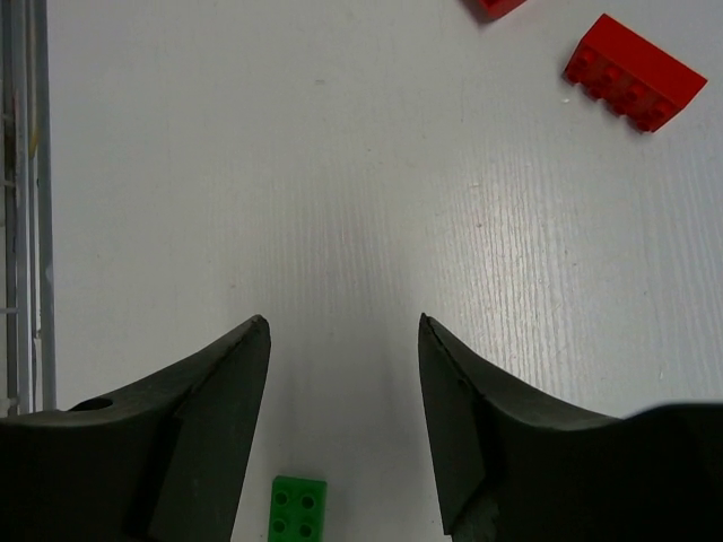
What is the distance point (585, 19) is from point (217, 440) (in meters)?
0.303

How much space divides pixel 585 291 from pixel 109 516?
0.827 feet

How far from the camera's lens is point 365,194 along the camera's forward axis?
27.7 cm

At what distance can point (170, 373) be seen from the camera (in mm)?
95

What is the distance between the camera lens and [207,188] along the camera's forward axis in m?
0.294

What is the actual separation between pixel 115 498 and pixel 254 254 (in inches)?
9.09

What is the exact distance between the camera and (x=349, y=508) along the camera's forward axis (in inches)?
10.34

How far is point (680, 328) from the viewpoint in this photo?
0.242 meters

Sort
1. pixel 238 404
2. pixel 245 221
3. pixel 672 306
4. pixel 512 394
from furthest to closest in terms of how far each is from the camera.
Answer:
pixel 245 221, pixel 672 306, pixel 238 404, pixel 512 394

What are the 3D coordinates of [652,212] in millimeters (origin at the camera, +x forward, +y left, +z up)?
(249, -165, 37)

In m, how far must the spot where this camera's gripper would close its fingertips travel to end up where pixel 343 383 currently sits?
0.129

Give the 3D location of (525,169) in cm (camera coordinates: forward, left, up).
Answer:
(26.2, -9.8, 6.4)

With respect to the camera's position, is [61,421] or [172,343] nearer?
[61,421]

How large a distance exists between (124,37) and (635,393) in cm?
40.6

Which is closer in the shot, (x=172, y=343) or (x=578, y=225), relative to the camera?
(x=578, y=225)

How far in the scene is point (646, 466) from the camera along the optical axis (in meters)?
0.039

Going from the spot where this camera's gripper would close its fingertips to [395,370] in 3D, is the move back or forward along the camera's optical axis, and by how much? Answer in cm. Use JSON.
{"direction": "forward", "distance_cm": 11.5}

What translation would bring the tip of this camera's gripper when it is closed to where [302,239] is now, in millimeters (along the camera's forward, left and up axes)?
(131, 31, 40)

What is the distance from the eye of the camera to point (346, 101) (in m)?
0.283

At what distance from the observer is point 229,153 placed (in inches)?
11.56

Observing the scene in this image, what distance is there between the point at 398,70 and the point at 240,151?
0.378 feet

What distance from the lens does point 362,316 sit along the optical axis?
0.271 metres

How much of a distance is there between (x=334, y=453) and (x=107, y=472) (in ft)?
0.740

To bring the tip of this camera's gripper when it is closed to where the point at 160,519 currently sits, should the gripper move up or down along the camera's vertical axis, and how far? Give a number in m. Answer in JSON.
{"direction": "down", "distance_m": 0.024}

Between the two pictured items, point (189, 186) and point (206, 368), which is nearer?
point (206, 368)

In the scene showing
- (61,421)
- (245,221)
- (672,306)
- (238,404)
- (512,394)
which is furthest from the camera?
(245,221)

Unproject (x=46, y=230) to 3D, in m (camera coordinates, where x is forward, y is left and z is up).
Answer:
(0.312, 0.224, 0.033)
